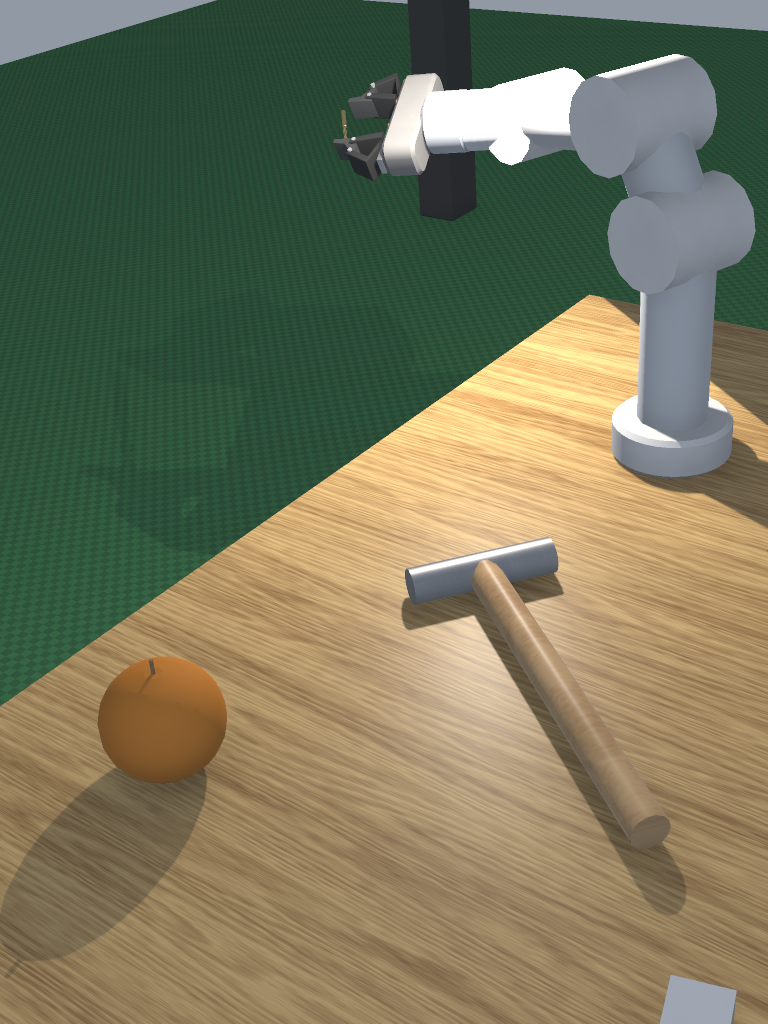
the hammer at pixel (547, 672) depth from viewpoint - 0.86m.
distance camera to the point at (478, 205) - 3.56m.
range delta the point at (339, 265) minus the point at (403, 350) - 0.44m.
